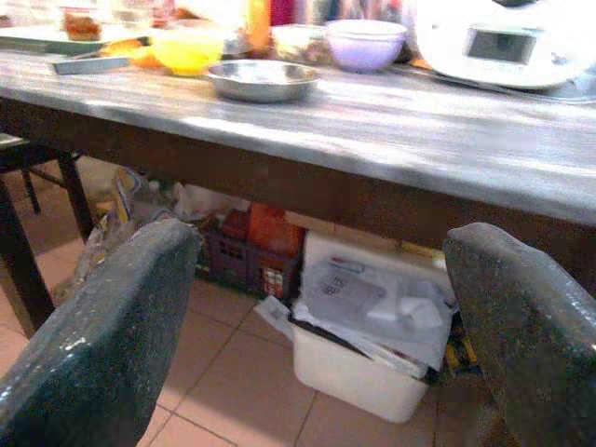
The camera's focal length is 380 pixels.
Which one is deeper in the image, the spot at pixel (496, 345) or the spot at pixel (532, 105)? The spot at pixel (532, 105)
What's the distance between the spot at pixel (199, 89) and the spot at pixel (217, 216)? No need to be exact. 28 inches
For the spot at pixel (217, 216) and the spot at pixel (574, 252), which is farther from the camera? The spot at pixel (217, 216)
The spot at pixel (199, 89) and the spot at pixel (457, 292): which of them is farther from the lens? The spot at pixel (199, 89)
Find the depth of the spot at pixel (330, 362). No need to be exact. 33 inches
